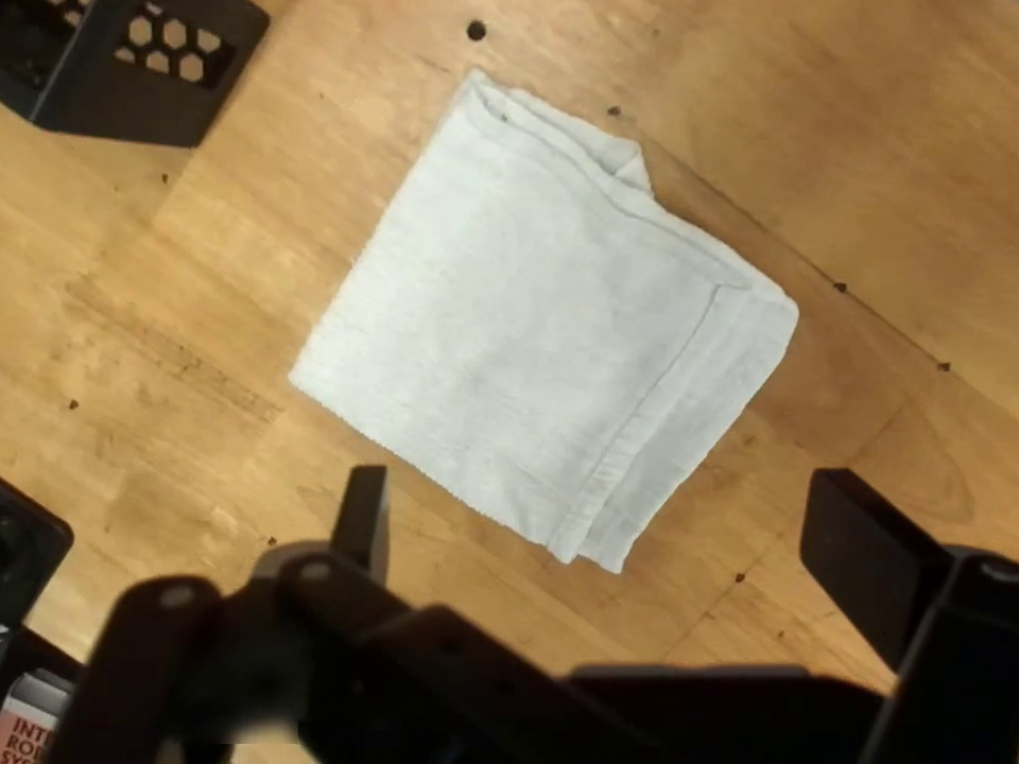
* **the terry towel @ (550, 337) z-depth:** 40cm
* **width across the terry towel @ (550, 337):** 21cm
